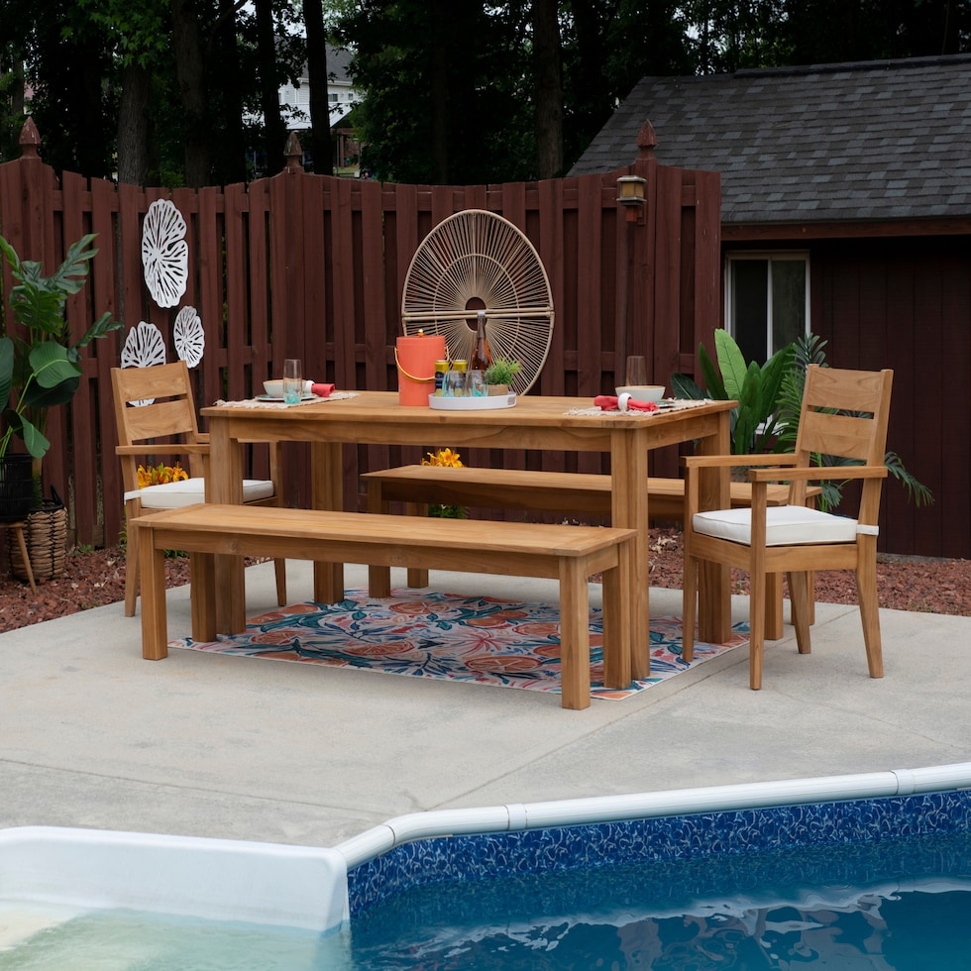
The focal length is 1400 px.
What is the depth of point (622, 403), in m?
5.266
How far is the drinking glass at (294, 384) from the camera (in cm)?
582.4
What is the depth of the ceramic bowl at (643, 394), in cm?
533.2
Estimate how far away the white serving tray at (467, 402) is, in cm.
540.6
